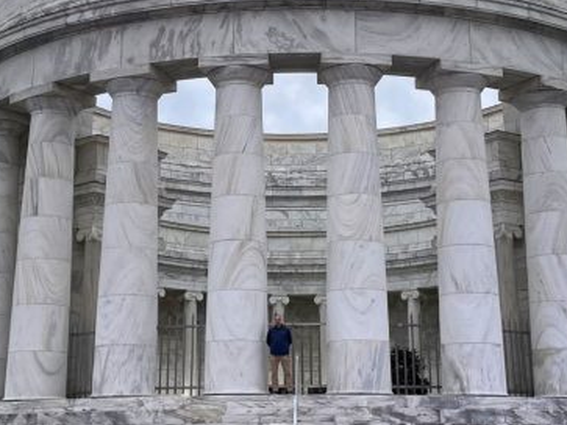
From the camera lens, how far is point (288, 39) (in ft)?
98.1

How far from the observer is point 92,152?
3812 centimetres

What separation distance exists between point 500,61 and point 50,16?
14482 millimetres

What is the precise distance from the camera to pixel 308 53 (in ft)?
97.9

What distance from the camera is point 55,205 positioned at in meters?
32.1

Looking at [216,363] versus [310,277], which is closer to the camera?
[216,363]

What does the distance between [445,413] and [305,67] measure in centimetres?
1118

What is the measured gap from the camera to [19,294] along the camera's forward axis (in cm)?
3159

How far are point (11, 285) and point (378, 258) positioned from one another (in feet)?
46.7

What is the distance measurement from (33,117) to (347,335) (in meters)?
13.1

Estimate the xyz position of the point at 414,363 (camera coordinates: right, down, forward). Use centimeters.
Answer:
(437, 499, 3371)

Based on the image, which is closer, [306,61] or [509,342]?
[306,61]

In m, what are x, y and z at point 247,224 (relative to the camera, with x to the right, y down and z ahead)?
(-1.03, 0.32, 28.90)

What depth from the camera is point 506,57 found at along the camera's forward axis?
103 ft

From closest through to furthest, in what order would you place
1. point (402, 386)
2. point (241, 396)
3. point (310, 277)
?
point (241, 396), point (402, 386), point (310, 277)

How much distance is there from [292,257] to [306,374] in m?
5.96

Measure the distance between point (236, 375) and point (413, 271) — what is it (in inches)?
810

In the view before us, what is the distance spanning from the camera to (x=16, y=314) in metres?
31.5

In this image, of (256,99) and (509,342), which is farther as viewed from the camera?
(509,342)

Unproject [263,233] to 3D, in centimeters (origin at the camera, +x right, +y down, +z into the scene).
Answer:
(-59, 60, 2925)

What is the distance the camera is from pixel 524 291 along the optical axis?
1490 inches

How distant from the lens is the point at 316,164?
181 feet

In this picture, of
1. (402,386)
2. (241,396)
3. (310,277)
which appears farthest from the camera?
(310,277)
